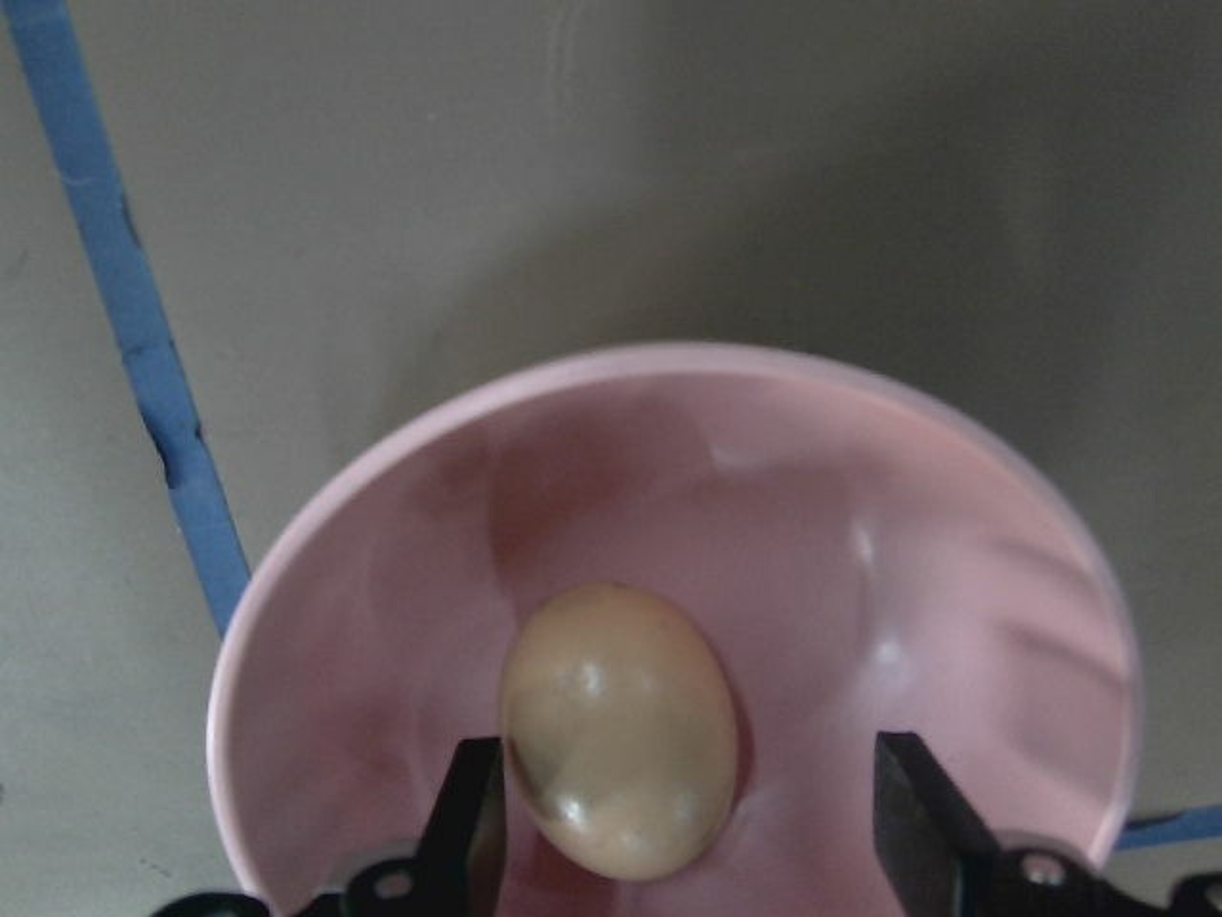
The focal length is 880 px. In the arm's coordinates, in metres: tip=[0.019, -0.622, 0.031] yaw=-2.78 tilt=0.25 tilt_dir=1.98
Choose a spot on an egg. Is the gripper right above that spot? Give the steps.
Egg: at (619, 728)
Where the gripper would land: (684, 778)
Offset right in the image ≈ -0.012 m
Offset up in the image ≈ 0.016 m
Image right, in the arm's axes = (cos(yaw), sin(yaw)) = (cos(-2.78), sin(-2.78)) = (-0.935, -0.354)
Image up, in the arm's axes = (-sin(yaw), cos(yaw)) = (0.354, -0.935)
Move = offset right × image right + offset up × image up = -0.012 × (-0.935, -0.354) + 0.016 × (0.354, -0.935) = (0.017, -0.011) m
Target = tip + move = (0.019, -0.622) + (0.017, -0.011) = (0.036, -0.633) m
Length of the move = √(0.017² + (-0.011)²) = 0.02025 m
Lined up (within 0.02 m)? 0.02025 ≥ 0.02, so no
